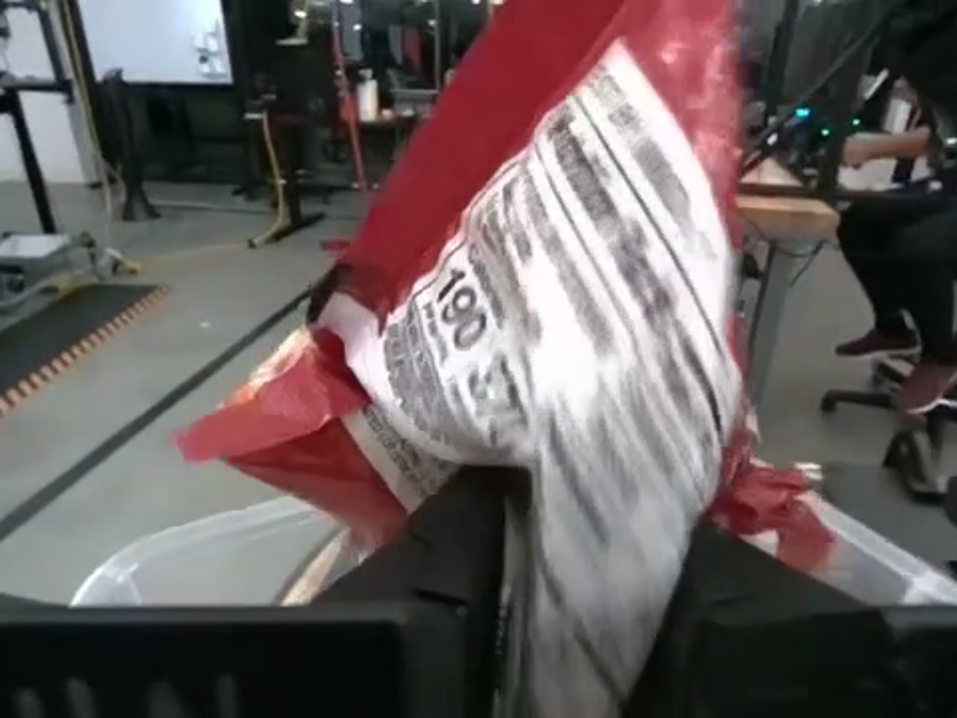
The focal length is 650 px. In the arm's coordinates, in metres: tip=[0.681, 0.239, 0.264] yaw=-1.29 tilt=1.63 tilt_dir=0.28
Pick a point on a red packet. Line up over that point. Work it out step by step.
Red packet: at (571, 342)
Where the gripper would land: (536, 476)
Offset right in the picture ≈ 0.001 m
Offset up in the picture ≈ -0.021 m, ignoring height (the point only appears above the landing spot because of the viewpoint)
Picture right, in the arm's axes = (cos(yaw), sin(yaw)) = (cos(-1.29), sin(-1.29)) = (0.277, -0.961)
Picture up, in the arm's axes = (-sin(yaw), cos(yaw)) = (0.961, 0.277)
Move = offset right × picture right + offset up × picture up = 0.001 × (0.277, -0.961) + (-0.021) × (0.961, 0.277) = (-0.020, -0.007) m
Target = tip + move = (0.681, 0.239) + (-0.020, -0.007) = (0.661, 0.232) m
Distance to move = √((-0.020)² + (-0.007)²) = 0.021 m
Already lined up (within 0.02 m)? 0.021 ≥ 0.02, so no
